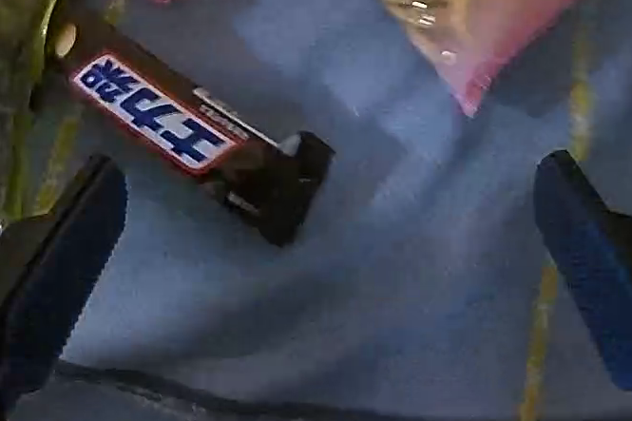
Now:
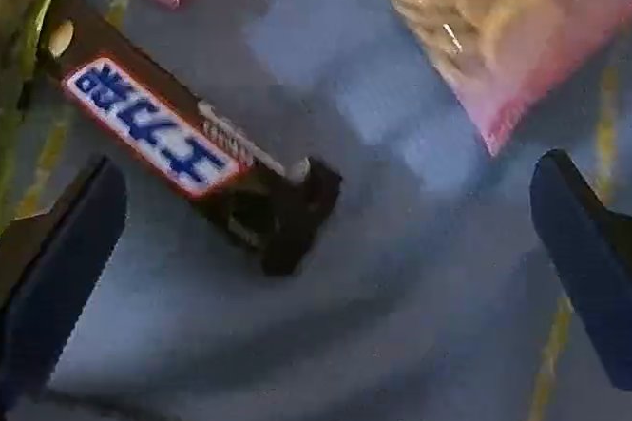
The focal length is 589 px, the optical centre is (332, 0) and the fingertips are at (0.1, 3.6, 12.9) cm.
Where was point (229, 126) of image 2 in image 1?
[224, 108]
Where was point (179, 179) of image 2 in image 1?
[181, 158]
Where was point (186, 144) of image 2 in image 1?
[186, 127]
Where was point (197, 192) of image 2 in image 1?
[199, 169]
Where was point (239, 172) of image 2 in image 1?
[236, 149]
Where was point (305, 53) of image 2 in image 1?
[290, 36]
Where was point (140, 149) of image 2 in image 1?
[144, 134]
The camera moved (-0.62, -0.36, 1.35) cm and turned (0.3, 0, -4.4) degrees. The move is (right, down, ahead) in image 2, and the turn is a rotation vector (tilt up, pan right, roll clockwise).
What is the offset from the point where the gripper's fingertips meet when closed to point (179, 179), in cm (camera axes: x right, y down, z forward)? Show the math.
Same point in image 1: (181, 158)
Lens distortion: large, but it mostly cancels out here
With the camera's turn undone = (181, 158) rotated by (-0.3, 0, 4.4) degrees = (169, 149)
Disparity in y = 149 - 179 = -30 px
Pixels from centre = 149 - 0 = 149 px
Depth = (focal length * move down - pixels from centre * move ahead) / disparity = (589 * (-0.36) - 149 * 1.35) / (-30) = (-212.04 - 201.15) / (-30) = -413.19 / (-30) = 13.8 cm
Right of the camera ≈ -3.8 cm
Down from the camera ≈ 4.4 cm
Offset = (right, down, depth) - fingertips = (-3.8, 4.4, 13.8) - (0.1, 3.6, 12.9) = (-3.9, 0.8, 0.9) cm
Would the fingertips close on that exact spot? maybe
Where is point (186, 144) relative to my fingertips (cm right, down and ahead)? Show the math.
Same point in image 1: (186, 127)
Lens distortion: too large to triangulate
Depth ≈ 13.7 cm
Right of the camera ≈ -3.5 cm
Down from the camera ≈ 3.5 cm
Offset = (right, down, depth) - fingertips = (-3.5, 3.5, 13.7) - (0.1, 3.6, 12.9) = (-3.6, -0.1, 0.8) cm
Would the fingertips close on that exact spot? maybe
